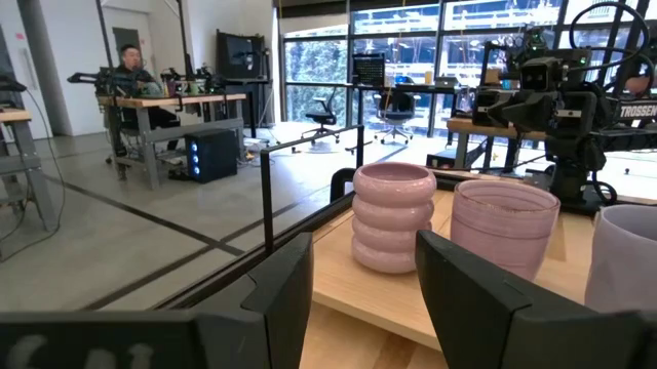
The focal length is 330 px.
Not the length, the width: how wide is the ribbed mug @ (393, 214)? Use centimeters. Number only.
7.9
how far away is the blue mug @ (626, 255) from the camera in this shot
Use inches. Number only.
10.3
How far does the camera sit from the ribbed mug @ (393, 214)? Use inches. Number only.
13.0
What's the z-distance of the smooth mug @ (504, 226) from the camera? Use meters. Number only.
0.273
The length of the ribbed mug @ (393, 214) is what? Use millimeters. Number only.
122
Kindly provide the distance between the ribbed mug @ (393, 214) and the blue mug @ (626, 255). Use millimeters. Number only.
188
